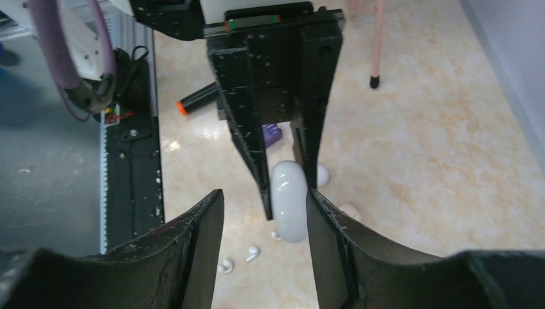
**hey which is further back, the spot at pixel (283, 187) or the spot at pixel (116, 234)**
The spot at pixel (116, 234)

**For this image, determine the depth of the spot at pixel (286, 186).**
Around 169 mm

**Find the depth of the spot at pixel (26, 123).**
Around 638 mm

